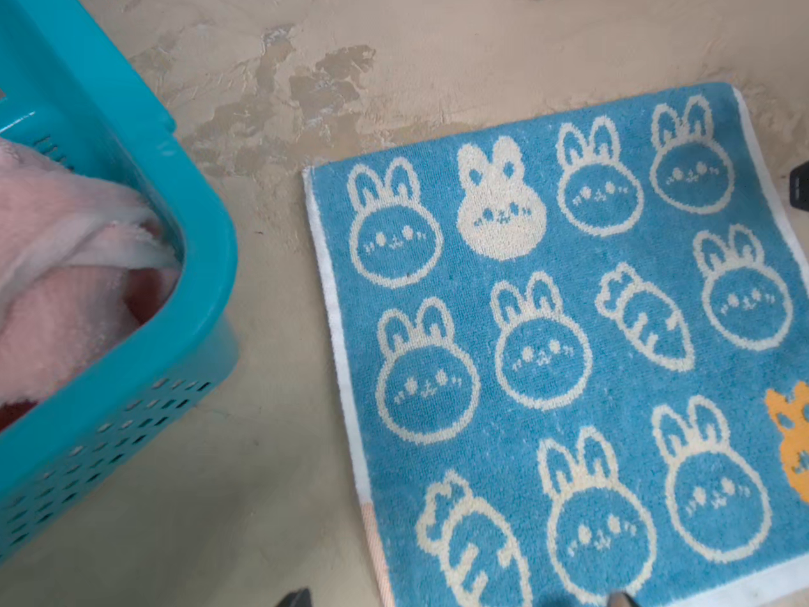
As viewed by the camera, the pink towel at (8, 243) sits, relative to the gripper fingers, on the left.
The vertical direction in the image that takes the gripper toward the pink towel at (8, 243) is up.
